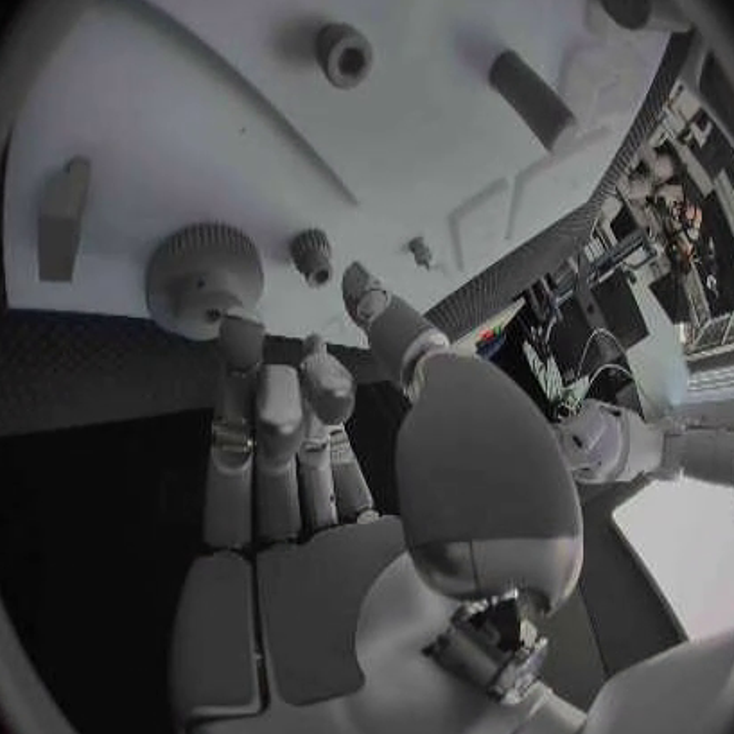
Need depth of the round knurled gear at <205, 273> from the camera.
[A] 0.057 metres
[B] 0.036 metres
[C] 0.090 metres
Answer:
C
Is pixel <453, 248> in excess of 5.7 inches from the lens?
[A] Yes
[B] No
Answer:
A
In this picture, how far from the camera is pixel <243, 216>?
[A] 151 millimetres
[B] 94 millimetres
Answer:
B
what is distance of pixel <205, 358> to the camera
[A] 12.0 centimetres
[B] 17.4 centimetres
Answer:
B
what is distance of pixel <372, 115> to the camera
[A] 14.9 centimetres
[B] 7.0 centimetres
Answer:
B
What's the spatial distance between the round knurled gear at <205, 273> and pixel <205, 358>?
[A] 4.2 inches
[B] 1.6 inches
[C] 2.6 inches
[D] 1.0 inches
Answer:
A
